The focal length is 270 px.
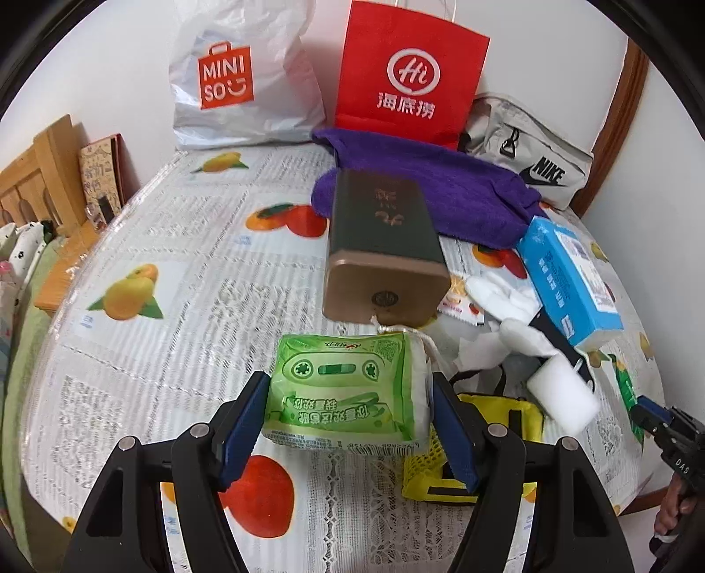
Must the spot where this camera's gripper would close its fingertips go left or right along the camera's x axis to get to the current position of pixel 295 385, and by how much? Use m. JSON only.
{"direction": "left", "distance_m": 0.021}

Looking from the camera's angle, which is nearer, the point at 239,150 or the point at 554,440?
the point at 554,440

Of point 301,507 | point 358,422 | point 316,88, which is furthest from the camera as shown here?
point 316,88

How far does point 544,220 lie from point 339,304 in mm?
273

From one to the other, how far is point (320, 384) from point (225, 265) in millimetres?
160

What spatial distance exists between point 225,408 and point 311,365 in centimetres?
4.1

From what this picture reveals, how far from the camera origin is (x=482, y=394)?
16.6 centimetres

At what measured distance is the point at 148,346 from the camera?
0.525 ft

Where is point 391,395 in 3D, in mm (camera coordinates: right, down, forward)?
(16, 34, 98)

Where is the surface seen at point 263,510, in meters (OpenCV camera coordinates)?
(-0.049, 0.117, 0.118)

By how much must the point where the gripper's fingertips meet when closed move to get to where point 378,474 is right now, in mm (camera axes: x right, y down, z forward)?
(19, 67, 11)

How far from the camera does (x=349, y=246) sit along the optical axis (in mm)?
161

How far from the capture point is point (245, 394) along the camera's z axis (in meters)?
0.09

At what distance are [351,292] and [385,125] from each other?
0.37 metres

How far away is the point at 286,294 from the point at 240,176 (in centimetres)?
20.5

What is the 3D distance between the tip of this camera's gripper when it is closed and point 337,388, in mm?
30

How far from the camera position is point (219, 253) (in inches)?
8.73

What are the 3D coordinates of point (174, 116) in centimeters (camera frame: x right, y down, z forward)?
(-28.2, -30.9, 29.0)

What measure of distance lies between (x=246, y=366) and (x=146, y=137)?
66.7 centimetres

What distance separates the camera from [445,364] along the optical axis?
0.625 feet

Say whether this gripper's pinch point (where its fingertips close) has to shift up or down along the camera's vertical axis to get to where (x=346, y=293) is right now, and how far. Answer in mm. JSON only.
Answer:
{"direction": "up", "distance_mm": 43}

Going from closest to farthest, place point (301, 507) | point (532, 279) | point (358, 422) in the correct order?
point (358, 422) → point (301, 507) → point (532, 279)

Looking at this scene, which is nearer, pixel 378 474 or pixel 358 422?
pixel 358 422

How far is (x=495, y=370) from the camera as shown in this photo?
7.60 inches

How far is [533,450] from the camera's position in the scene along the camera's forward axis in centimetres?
6.2

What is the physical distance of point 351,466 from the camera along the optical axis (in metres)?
0.14
